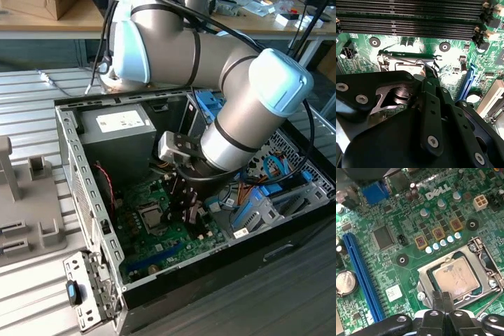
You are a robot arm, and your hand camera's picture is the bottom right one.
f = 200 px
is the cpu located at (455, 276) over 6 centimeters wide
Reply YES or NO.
NO.
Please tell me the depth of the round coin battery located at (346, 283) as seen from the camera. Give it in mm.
Estimated at 182 millimeters.
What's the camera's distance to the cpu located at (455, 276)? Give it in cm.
17.3 centimeters, roughly.
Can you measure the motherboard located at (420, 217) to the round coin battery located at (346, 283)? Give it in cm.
9.4 centimeters
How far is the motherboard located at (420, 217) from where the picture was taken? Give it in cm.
I'd estimate 19.7 centimeters.
